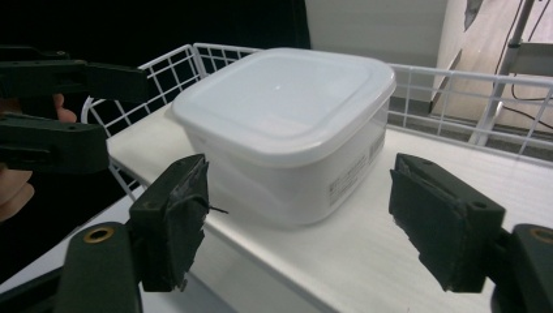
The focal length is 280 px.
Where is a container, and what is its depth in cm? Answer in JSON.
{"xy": [283, 118], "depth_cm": 15.6}
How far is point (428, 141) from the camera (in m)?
0.211
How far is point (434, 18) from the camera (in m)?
1.280
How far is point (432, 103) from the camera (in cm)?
157.1
